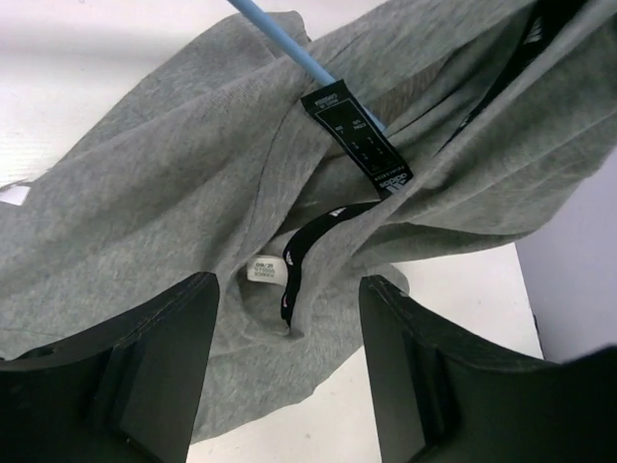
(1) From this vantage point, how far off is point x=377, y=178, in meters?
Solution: approximately 0.161 meters
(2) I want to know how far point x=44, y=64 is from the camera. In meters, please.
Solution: approximately 0.280 meters
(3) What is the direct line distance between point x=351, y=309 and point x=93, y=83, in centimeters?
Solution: approximately 29.1 centimeters
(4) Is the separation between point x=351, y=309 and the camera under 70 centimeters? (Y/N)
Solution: Y
